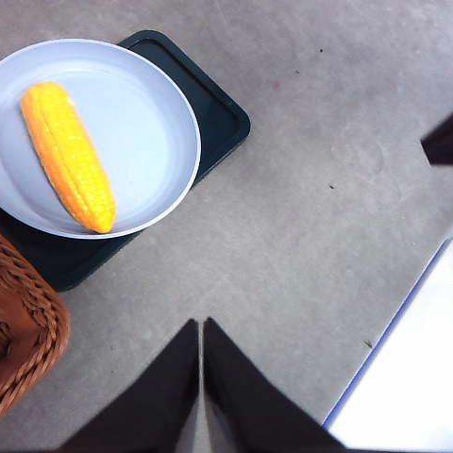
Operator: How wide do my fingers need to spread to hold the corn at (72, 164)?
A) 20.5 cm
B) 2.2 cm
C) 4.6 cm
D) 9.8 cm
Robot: C) 4.6 cm
